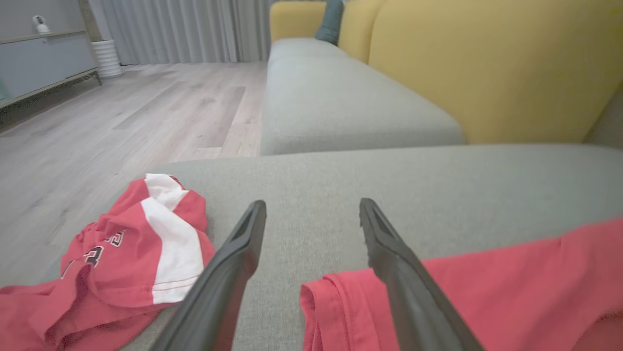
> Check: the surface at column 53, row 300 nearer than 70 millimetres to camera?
No.
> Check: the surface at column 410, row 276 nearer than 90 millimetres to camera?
Yes.
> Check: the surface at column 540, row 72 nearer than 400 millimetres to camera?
No.
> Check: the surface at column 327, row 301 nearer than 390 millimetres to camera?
Yes.
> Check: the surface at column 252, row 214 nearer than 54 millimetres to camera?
No.
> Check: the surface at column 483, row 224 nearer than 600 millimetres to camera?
Yes.
